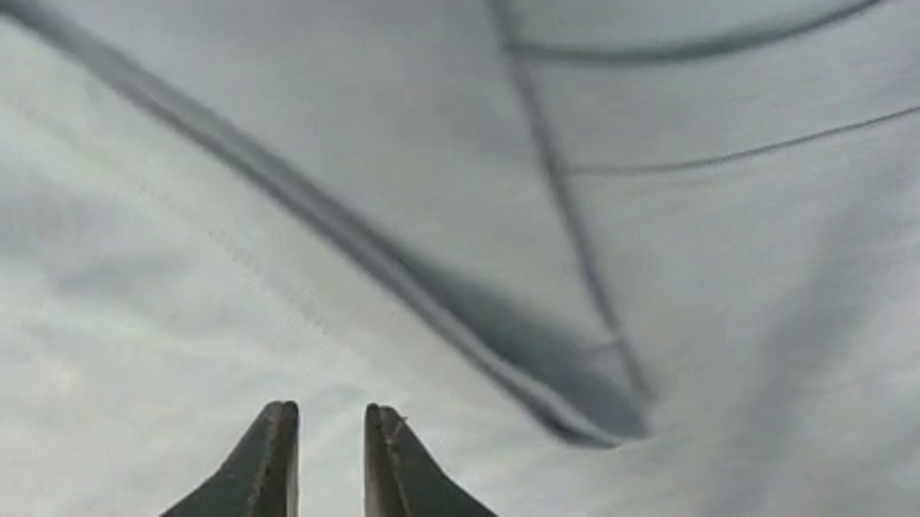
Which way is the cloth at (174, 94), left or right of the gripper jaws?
left
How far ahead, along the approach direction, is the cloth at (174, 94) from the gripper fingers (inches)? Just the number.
3.1
